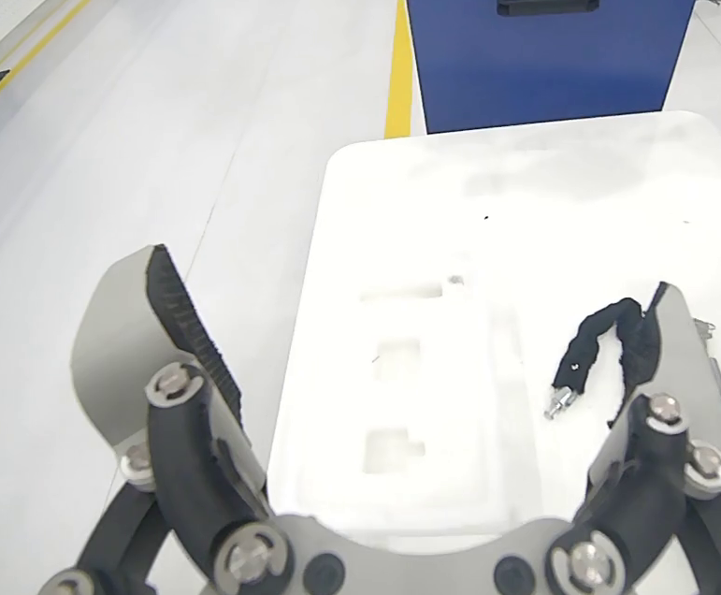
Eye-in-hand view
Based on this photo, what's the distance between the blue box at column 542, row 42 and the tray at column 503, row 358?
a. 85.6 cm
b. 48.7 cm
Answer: b.
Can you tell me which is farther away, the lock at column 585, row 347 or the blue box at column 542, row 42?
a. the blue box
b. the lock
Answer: a.
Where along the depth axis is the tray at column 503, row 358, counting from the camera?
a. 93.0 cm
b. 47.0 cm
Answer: b.
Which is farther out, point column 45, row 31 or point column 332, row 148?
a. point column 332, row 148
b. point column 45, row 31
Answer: b.
